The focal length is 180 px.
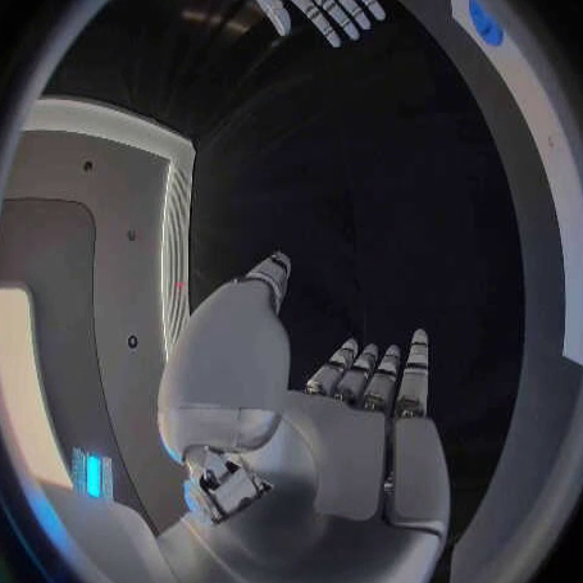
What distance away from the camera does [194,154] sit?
1.165 m

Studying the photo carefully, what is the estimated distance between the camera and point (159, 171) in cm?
99.1

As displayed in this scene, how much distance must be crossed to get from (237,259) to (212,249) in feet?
0.855

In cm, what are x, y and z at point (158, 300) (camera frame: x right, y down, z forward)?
(-96.7, 5.1, 104.4)

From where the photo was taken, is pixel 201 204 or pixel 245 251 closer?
pixel 245 251

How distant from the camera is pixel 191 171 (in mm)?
1158

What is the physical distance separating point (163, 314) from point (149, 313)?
10.8 cm

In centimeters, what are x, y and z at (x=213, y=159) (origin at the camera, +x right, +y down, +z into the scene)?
(-52.7, -70.9, 97.3)

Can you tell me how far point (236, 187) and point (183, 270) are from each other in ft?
2.259

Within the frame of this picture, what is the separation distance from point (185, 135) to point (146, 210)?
62.6cm

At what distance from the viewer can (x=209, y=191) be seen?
3.191ft

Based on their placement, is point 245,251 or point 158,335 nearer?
point 245,251

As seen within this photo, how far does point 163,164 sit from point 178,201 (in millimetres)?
299

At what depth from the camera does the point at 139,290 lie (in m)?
0.942

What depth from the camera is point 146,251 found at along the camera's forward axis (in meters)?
0.977

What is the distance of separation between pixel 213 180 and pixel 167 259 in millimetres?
572

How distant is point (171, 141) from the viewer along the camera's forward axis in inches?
40.05

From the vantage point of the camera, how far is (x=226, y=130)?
2.952 ft

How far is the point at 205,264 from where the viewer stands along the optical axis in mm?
971

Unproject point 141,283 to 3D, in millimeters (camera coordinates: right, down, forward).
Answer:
(-1055, -45, 954)
